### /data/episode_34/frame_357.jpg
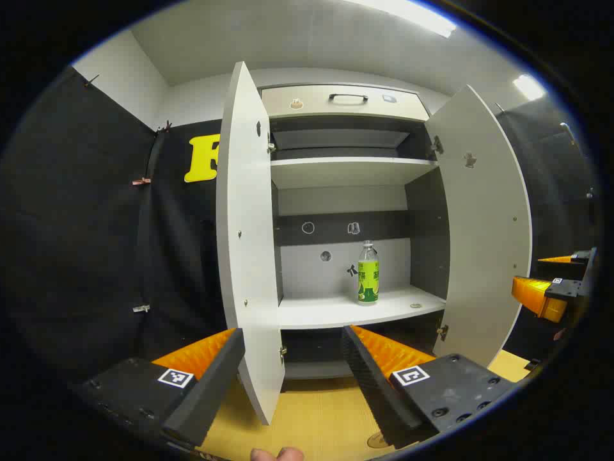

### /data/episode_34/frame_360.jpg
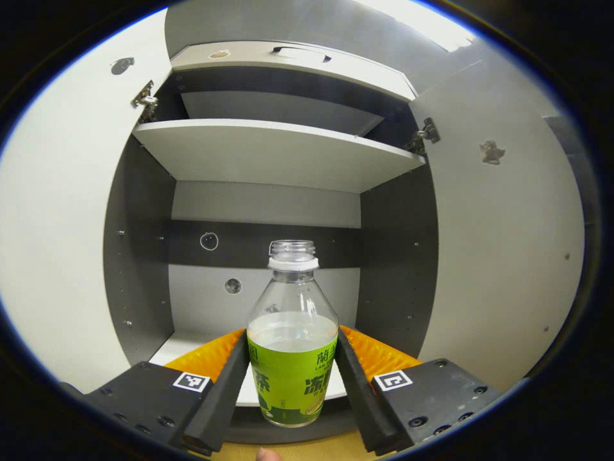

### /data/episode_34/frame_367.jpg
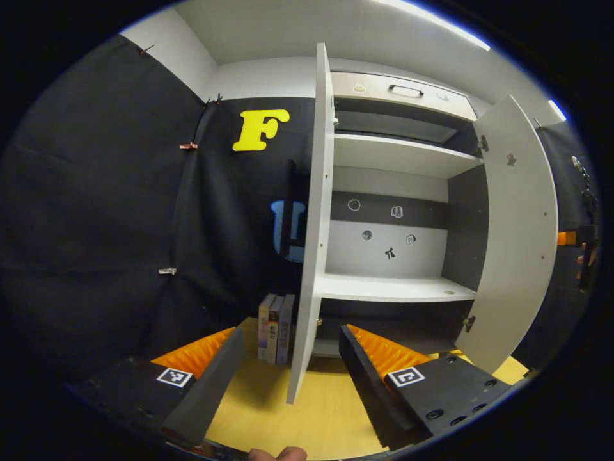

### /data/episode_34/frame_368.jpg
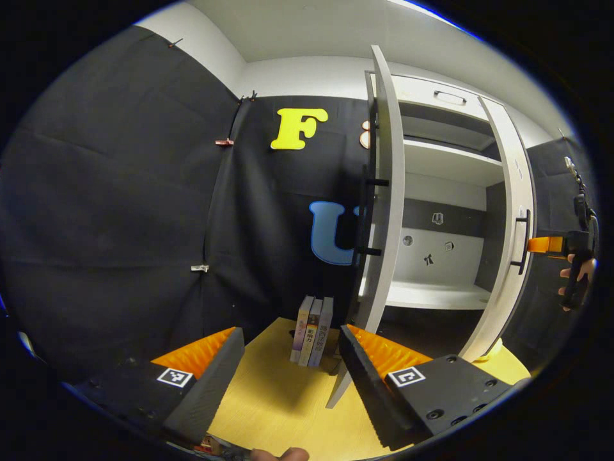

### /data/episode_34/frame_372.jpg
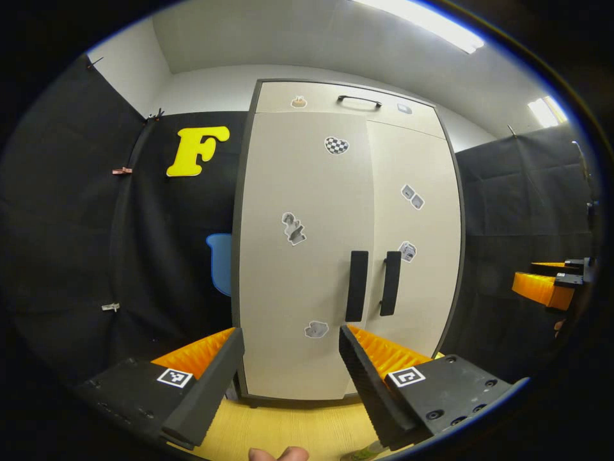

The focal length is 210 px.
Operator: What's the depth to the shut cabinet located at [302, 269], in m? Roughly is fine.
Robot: 0.34
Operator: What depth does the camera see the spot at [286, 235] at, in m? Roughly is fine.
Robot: 0.35
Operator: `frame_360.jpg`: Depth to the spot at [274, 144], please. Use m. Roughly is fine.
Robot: 0.30
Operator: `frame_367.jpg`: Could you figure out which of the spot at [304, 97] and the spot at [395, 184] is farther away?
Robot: spot at [304, 97]
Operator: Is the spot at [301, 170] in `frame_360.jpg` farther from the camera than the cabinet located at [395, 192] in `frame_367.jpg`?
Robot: No
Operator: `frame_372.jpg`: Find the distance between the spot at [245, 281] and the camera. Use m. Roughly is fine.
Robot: 0.35
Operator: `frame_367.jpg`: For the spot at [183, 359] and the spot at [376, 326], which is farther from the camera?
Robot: spot at [376, 326]
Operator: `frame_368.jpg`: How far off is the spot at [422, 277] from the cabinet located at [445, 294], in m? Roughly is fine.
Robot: 0.18
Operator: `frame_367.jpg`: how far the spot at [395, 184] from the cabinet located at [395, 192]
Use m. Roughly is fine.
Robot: 0.04
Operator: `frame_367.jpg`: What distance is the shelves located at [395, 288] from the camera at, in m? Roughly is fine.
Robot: 0.53
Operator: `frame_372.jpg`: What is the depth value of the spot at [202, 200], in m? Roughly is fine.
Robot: 0.81
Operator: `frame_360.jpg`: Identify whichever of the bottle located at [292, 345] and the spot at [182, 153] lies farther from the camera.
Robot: spot at [182, 153]
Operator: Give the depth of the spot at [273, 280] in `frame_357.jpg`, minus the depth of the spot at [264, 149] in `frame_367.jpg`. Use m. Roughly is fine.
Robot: -0.53
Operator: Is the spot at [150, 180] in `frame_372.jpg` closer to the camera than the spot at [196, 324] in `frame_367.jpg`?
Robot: Yes
